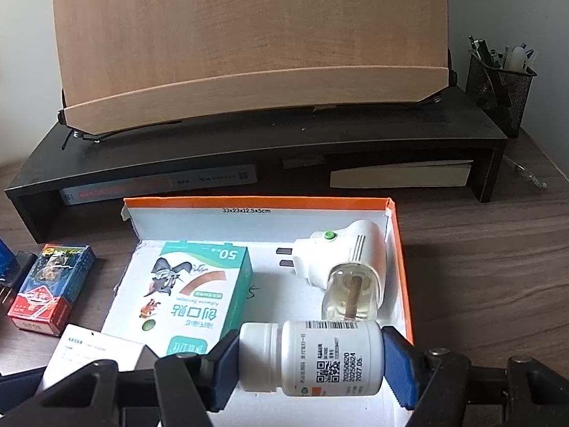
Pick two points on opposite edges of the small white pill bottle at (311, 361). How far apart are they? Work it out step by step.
Real size ≈ 2.7 cm
Edge pixels: (311, 320), (311, 396)
Apparent size = 396 - 320 = 76 px
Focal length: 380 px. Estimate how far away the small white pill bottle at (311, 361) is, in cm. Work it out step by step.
Distance from the camera = focal length * real size / apparent size = 380 * 2.7 / 76 = 13.5 cm
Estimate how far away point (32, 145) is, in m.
0.475
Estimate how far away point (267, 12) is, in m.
0.295
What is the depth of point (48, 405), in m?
0.063
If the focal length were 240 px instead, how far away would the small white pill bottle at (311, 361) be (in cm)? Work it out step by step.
Distance from the camera = focal length * real size / apparent size = 240 * 2.7 / 76 = 8.5 cm
